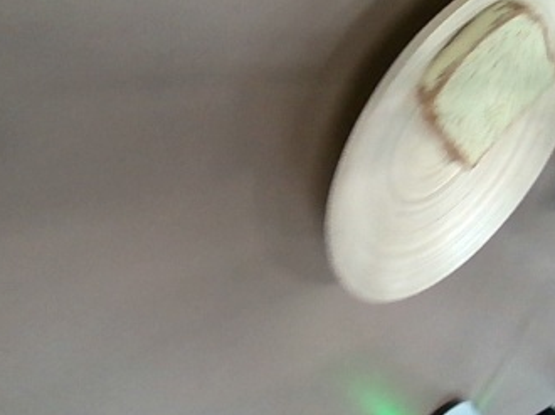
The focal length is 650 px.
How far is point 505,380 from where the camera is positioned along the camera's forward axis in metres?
1.144

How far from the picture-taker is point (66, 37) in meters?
0.322

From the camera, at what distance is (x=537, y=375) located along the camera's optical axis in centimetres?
126.5

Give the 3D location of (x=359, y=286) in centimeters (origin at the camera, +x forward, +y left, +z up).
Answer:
(54.3, -6.8, -6.6)

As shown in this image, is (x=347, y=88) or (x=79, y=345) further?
(x=347, y=88)

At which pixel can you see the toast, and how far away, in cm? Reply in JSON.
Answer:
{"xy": [488, 78], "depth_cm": 50.0}

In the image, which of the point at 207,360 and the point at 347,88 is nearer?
the point at 347,88

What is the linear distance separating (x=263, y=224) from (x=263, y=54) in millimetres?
139

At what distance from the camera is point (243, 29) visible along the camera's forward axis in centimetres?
38.6

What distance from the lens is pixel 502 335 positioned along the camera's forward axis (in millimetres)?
1000

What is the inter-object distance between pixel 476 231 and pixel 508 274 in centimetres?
26.7

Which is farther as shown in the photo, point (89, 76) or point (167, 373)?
point (167, 373)

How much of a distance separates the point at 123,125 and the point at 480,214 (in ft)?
1.276

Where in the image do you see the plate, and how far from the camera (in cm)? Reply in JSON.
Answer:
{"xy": [429, 220], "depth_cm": 59.6}

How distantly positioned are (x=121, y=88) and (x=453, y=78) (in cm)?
24.2

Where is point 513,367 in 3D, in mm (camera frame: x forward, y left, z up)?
(1135, -414, -280)

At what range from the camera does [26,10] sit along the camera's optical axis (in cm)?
30.3

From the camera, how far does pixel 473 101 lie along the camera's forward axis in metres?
0.509

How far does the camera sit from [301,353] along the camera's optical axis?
2.096ft
